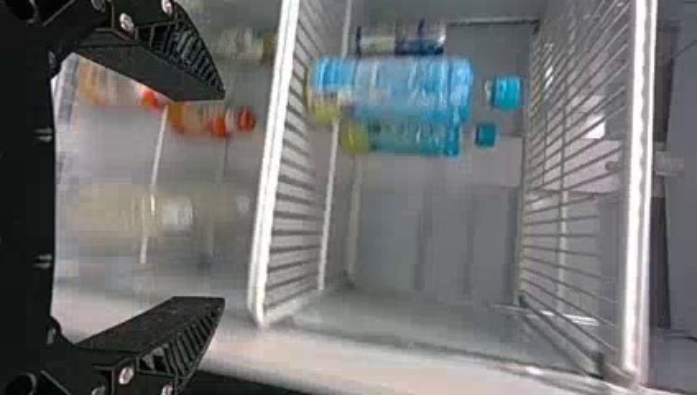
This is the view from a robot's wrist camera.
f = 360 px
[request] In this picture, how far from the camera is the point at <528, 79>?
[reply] 596 millimeters
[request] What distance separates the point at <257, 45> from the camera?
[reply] 541 millimeters
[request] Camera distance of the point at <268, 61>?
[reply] 556 millimeters
